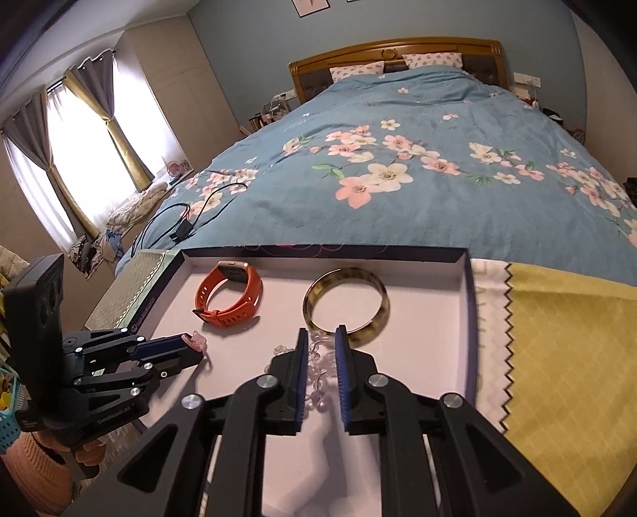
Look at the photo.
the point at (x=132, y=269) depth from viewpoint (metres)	0.364
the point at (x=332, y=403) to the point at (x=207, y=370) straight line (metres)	0.107
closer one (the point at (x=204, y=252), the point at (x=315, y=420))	point at (x=315, y=420)
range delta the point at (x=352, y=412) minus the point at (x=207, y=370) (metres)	-0.106
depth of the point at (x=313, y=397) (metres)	0.138
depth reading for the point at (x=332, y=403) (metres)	0.133
